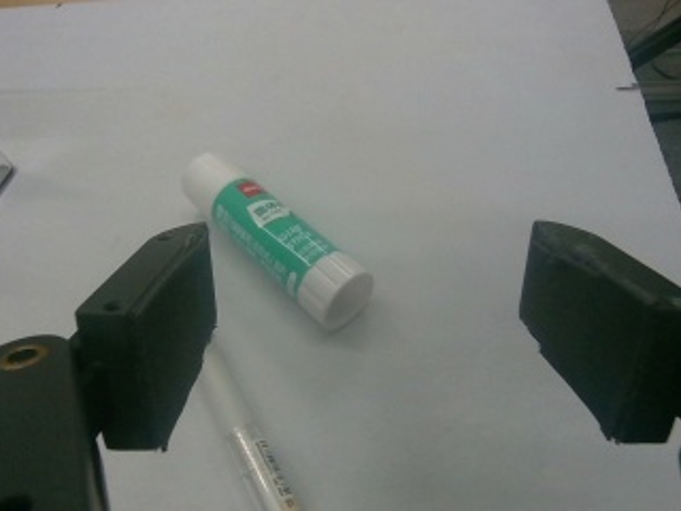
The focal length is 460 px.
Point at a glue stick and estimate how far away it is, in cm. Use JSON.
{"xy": [322, 277], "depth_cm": 15.9}
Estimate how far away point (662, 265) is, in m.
0.171
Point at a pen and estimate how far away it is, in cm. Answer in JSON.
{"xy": [258, 469], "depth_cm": 14.3}
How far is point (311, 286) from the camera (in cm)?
16.0
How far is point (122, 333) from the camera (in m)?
0.070
